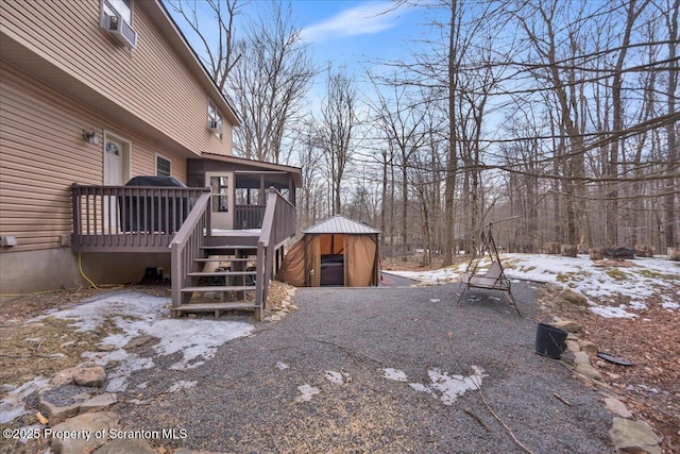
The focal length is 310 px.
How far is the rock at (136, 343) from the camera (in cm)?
329.8
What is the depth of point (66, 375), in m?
2.508
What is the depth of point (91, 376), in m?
2.518
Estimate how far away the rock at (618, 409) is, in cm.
258.6
